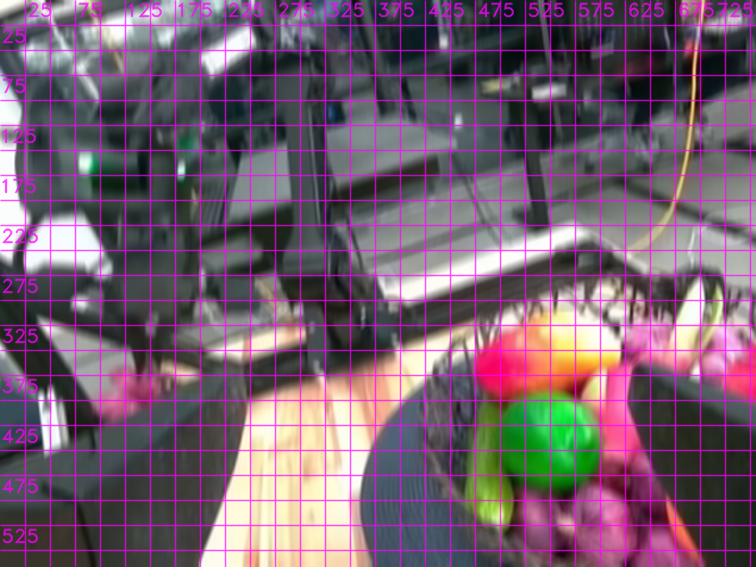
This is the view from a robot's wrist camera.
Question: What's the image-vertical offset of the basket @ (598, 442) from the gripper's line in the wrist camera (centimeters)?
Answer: down 15.6 cm

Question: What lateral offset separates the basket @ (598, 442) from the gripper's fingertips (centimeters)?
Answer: right 12.1 cm

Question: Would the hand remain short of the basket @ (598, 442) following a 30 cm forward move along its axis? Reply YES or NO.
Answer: NO

